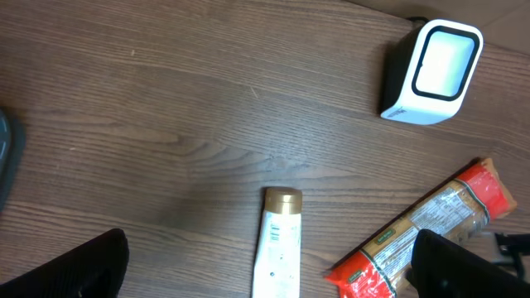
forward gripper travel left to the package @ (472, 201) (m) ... 0.251
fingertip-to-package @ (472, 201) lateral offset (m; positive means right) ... +0.307
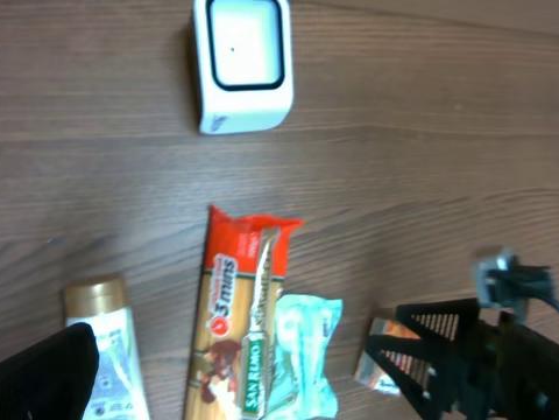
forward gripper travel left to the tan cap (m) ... 0.178
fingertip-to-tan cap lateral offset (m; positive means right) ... -0.162
